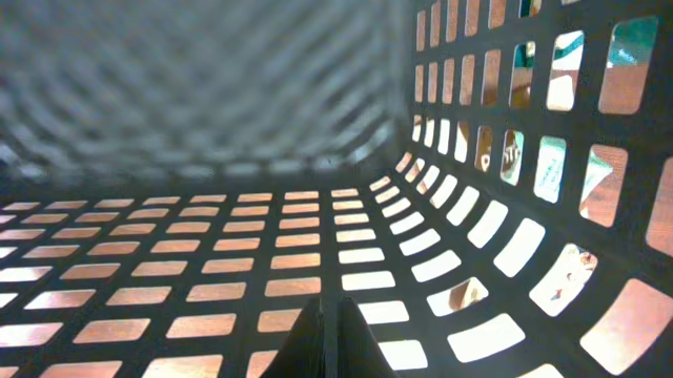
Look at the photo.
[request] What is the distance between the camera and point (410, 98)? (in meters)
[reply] About 0.270 meters
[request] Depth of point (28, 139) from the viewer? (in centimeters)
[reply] About 27.1 centimeters
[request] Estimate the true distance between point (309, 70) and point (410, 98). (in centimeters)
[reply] About 8.2 centimeters
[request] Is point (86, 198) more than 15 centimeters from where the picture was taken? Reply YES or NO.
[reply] YES
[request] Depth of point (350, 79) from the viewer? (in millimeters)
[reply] About 271 millimeters
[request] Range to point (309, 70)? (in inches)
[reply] About 10.5 inches
